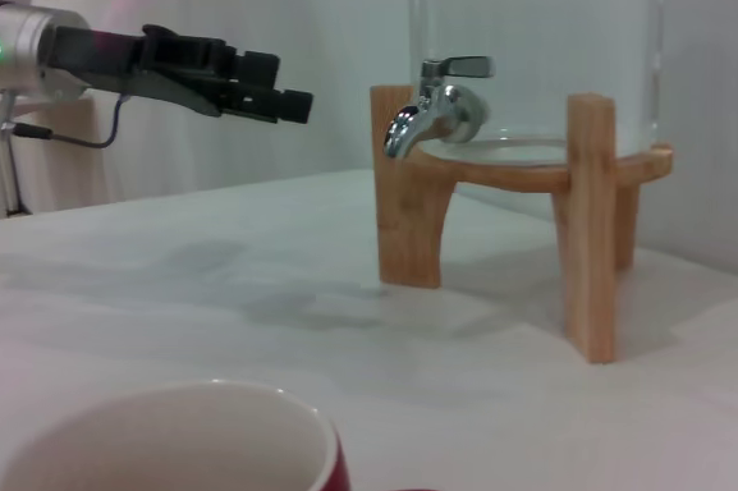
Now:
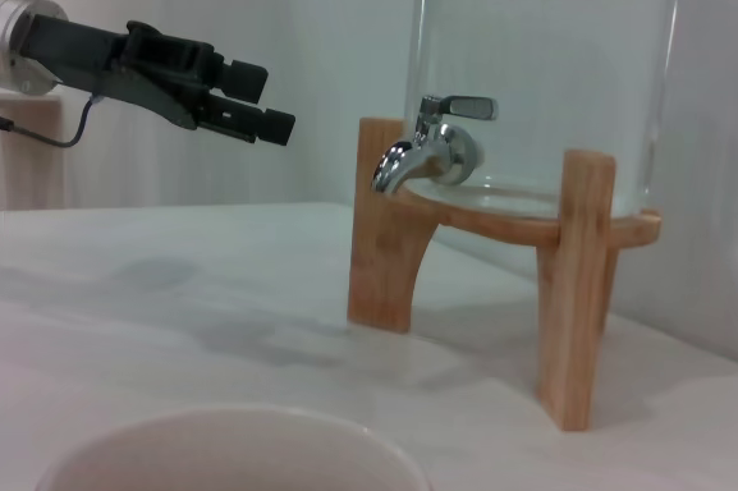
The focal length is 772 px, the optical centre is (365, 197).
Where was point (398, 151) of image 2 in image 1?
[405, 116]
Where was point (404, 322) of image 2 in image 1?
[435, 278]
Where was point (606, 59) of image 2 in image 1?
[598, 3]
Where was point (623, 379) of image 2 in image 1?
[650, 310]
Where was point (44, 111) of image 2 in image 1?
[79, 109]
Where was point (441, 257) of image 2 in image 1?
[470, 211]
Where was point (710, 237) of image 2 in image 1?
[728, 163]
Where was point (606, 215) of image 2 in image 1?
[611, 155]
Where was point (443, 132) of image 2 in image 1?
[448, 93]
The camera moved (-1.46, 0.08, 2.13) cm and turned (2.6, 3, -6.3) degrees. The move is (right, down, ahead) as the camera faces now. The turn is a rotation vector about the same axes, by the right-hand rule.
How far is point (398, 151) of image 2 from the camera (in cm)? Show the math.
In image 1: (405, 116)
Lens distortion: small
Corrected for the turn = (405, 116) rotated by (-2.6, -3, 6.3) degrees = (371, 154)
Disparity in x = 371 − 398 = -27 px
Pixels from centre = 371 − 365 = 6 px
Depth = (focal length × move right − pixels from centre × move ahead) ÷ disparity = (772 × (-1.46) − 6 × 2.13) ÷ (-27) = (-1127.12 − 12.78) ÷ (-27) = -1139.9 ÷ (-27) = 42.2 cm
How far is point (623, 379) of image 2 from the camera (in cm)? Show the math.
In image 1: (650, 310)
Lens distortion: small
Corrected for the turn = (650, 310) rotated by (-2.6, -3, 6.3) degrees = (591, 372)
Disparity in x = 591 − 623 = -32 px
Pixels from centre = 591 − 365 = 226 px
Depth = (focal length × move right − pixels from centre × move ahead) ÷ disparity = (772 × (-1.46) − 226 × 2.13) ÷ (-32) = (-1127.12 − 481.38) ÷ (-32) = -1608.5 ÷ (-32) = 50.3 cm
